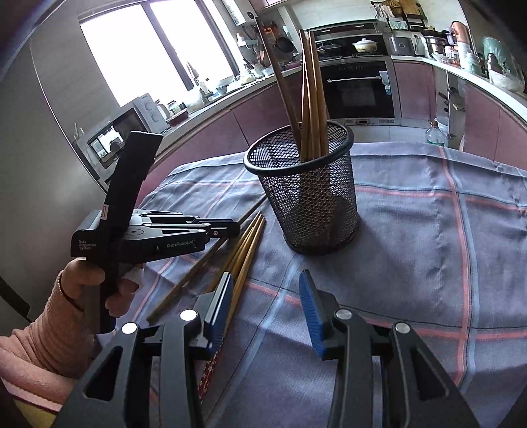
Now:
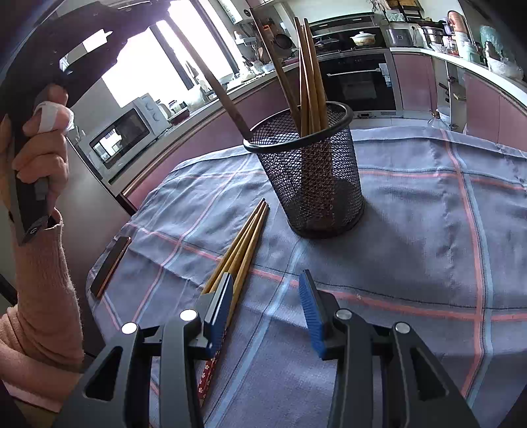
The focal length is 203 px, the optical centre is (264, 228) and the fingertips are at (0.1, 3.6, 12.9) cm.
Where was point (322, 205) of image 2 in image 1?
[317, 223]
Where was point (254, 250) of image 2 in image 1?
[250, 264]
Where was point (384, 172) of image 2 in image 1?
[380, 190]
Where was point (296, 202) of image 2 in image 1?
[292, 219]
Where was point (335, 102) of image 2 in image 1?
[336, 121]
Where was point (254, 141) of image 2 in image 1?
[254, 159]
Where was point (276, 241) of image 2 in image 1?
[272, 256]
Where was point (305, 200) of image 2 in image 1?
[301, 218]
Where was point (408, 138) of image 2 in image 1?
[406, 155]
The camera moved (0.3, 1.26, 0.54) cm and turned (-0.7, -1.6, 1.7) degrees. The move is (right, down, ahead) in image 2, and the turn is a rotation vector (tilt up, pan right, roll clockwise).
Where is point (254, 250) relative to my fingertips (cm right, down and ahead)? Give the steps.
In image 1: (250, 264)
Lens distortion: small
Corrected for the turn = (250, 264) rotated by (0.7, 1.6, -1.7) degrees = (257, 262)
Shift in y = 262 - 250 = 12 px
Pixels from centre = 262 - 228 = 34 px
Depth = (focal length * move down - pixels from centre * move ahead) / shift = (203 * 1.26 - 34 * 0.54) / 12 = (255.78 - 18.36) / 12 = 237.42 / 12 = 19.8 cm
Right of the camera = (x - centre x) * depth / focal length = (254 - 264) * 19.8 / 203 = -1.0 cm
Down from the camera = (y - centre y) * depth / focal length = (250 - 228) * 19.8 / 203 = 2.1 cm
From the fingertips = (right, down, depth) - fingertips = (-1.0, 2.1, 19.8) - (0.1, 3.6, 12.9) = (-1.1, -1.5, 6.9) cm
Between the fingers? no
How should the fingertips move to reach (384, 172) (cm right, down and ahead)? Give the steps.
In image 1: (380, 190)
Lens distortion: too large to triangulate
Depth ~ 19.8 cm
Right of the camera ~ 13.9 cm
Down from the camera ~ -6.4 cm
From the fingertips = (right, down, depth) - fingertips = (13.9, -6.4, 19.8) - (0.1, 3.6, 12.9) = (13.8, -10.0, 6.9) cm
Between the fingers? no
